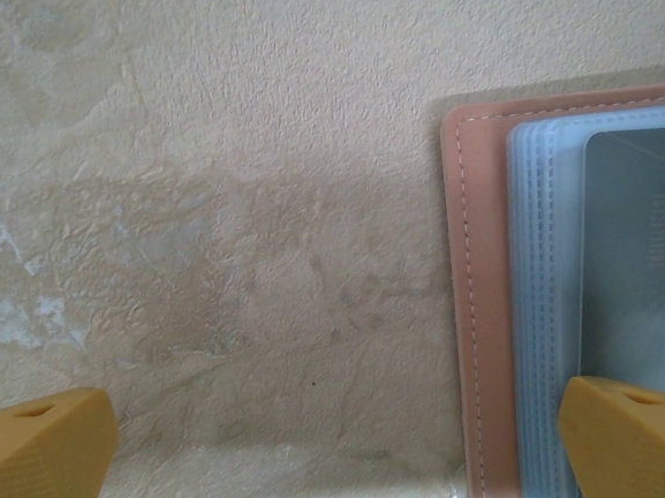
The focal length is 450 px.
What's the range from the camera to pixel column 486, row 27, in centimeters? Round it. ~10cm
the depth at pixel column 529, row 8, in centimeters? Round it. ~10cm
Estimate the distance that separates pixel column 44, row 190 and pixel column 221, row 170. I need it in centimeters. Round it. ~4cm
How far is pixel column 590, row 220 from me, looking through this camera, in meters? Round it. ~0.09m
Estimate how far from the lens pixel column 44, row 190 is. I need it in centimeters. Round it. ~10cm
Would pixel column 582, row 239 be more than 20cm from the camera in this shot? No
